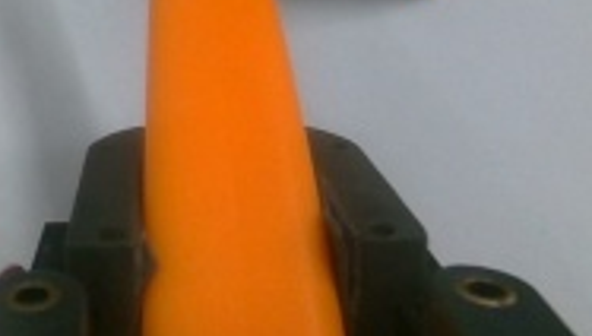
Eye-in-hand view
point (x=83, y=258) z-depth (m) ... 0.074
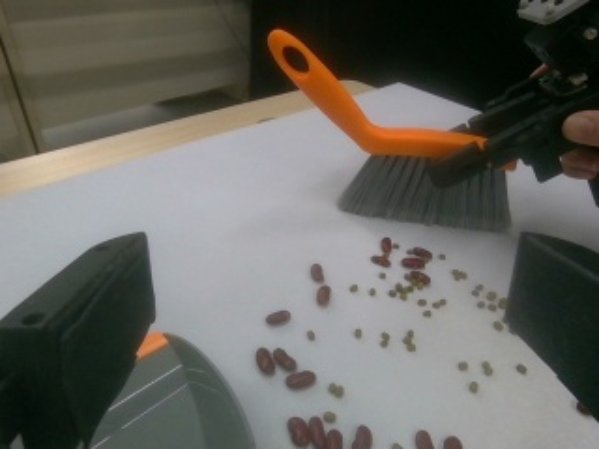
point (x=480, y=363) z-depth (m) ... 0.238
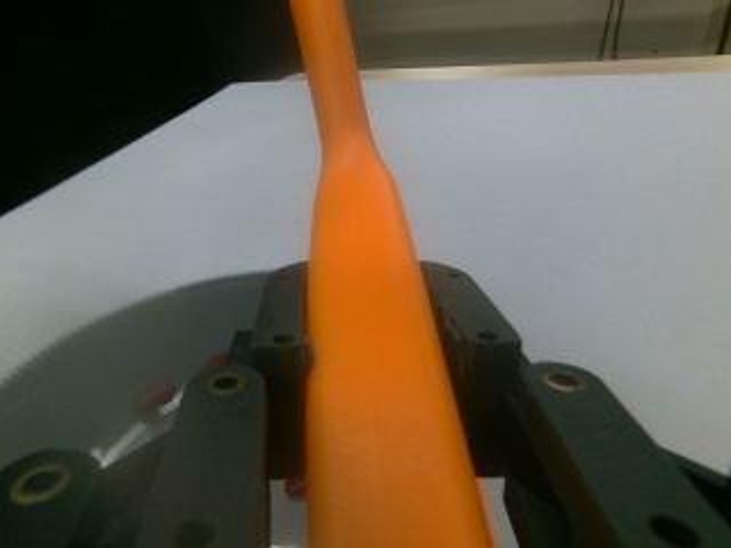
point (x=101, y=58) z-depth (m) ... 0.857
